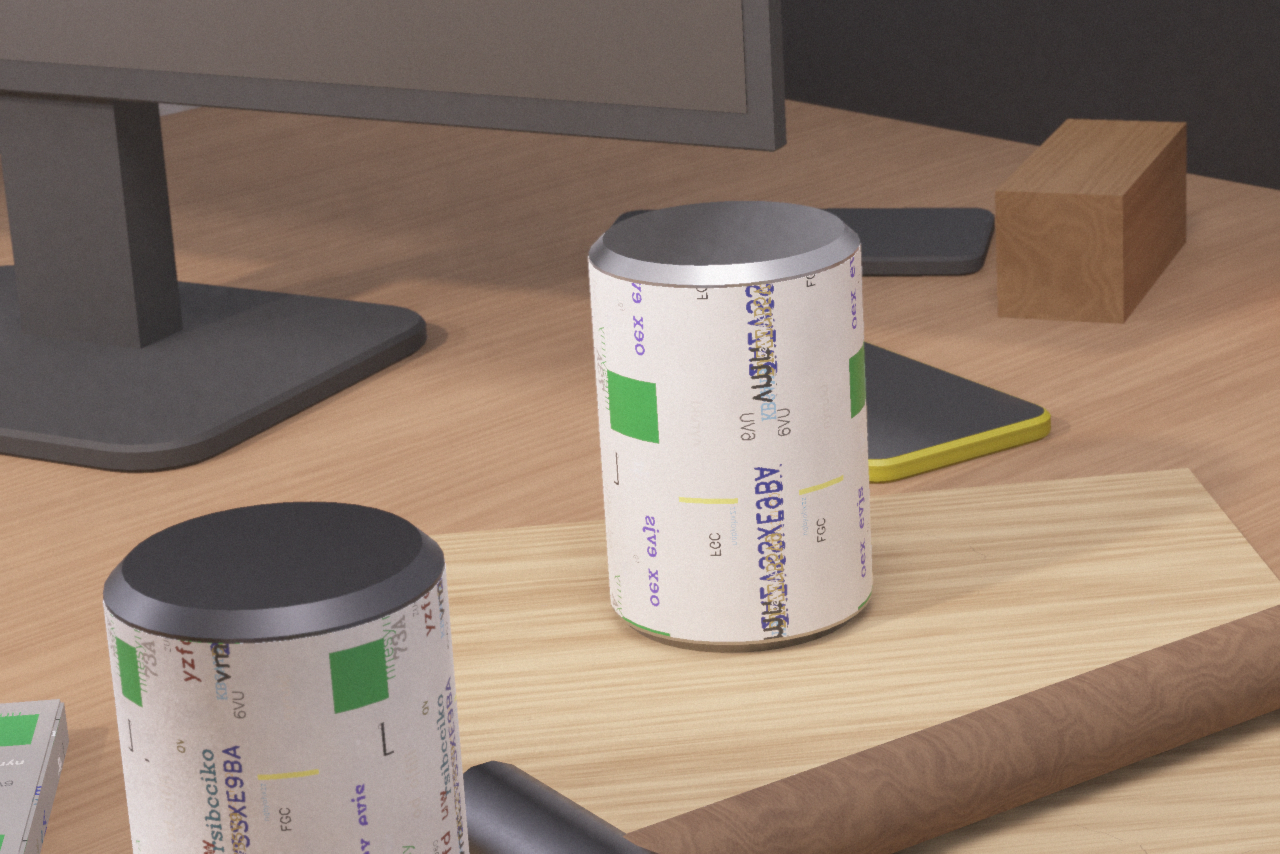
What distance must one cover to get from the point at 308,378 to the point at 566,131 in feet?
0.486

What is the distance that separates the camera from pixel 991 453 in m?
1.006

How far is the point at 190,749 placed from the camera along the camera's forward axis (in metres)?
0.590

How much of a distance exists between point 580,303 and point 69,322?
0.191 metres

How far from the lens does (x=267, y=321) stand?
1161 millimetres

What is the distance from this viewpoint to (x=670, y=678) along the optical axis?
2.783ft

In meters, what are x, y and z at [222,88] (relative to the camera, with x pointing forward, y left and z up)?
(1.069, 0.141, 0.115)

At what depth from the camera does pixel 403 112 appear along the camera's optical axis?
103.4cm

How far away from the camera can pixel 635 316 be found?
837mm

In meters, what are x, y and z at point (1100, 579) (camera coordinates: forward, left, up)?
(0.898, -0.131, -0.043)

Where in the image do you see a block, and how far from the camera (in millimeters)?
(1091, 220), 1123 millimeters

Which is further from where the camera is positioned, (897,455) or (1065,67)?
(1065,67)

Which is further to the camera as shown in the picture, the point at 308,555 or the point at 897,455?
the point at 897,455

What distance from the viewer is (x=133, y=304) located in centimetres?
113.1

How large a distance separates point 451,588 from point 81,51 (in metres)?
0.285

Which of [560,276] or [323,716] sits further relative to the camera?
[560,276]

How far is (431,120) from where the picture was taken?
3.377ft

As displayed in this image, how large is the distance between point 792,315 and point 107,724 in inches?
8.38
